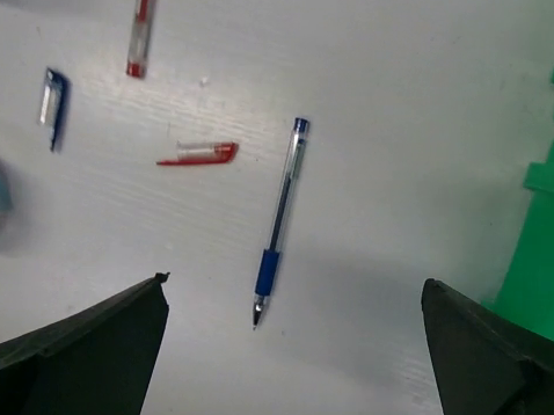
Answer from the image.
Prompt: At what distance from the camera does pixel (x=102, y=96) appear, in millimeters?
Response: 298 mm

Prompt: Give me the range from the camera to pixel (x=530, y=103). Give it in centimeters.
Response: 26.5 cm

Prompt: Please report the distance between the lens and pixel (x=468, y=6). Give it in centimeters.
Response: 26.5 cm

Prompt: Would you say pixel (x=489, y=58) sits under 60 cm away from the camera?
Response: yep

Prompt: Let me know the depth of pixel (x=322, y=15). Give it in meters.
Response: 0.276 m

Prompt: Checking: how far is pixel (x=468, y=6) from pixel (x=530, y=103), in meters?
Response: 0.068 m

